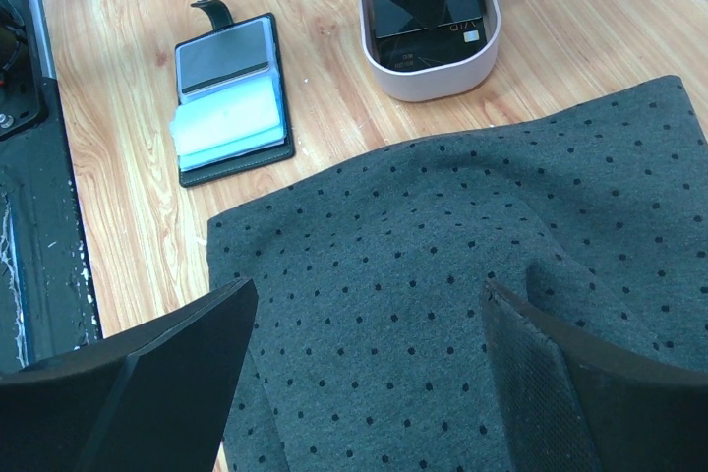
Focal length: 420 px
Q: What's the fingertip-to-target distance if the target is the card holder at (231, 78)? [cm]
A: approx 30.4 centimetres
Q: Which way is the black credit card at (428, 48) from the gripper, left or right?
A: For the black credit card at (428, 48), it's right.
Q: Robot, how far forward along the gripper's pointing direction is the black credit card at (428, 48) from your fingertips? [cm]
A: 24.9 centimetres in the pointing direction.
